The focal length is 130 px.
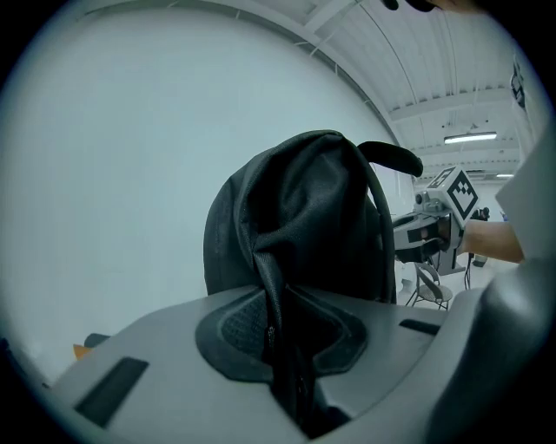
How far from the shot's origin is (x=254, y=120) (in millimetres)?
576

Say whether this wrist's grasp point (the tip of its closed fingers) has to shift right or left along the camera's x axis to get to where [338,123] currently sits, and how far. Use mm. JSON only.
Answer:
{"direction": "right", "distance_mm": 522}

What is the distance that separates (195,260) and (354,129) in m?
1.76

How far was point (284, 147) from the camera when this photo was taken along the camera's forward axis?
84mm

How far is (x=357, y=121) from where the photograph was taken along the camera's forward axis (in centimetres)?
120.6

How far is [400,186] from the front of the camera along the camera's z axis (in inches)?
129.21

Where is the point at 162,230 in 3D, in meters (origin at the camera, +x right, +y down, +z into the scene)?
(-0.434, 0.036, 0.394)

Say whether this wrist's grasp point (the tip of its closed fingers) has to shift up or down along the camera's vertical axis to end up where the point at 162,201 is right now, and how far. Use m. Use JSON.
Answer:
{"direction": "up", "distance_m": 0.125}

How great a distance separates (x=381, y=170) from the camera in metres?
1.58

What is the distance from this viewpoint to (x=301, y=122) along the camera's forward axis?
28.98 inches

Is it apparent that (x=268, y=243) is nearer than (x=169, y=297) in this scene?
Yes

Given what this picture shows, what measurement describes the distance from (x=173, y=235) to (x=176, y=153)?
320 mm

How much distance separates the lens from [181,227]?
432 mm

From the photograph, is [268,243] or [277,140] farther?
[277,140]

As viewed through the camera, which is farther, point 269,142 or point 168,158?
point 269,142

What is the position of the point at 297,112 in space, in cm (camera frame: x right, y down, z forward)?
(11.9, -72.0, 72.0)

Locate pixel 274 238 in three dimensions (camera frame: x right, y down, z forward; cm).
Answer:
(-0.4, 1.2, 8.7)

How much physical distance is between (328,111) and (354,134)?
1.444 feet

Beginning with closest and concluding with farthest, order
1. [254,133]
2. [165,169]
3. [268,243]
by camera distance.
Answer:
1. [268,243]
2. [165,169]
3. [254,133]

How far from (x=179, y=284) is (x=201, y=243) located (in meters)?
0.20

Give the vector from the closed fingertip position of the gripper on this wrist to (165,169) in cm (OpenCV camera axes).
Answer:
(-44.3, -24.9, 27.9)

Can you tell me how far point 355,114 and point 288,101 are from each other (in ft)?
3.74

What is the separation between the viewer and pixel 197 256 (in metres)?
0.46

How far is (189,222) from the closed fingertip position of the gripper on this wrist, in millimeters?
493

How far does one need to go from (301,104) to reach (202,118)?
67.5 cm

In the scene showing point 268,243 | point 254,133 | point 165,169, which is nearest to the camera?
point 268,243

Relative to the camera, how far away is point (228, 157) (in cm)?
52.0
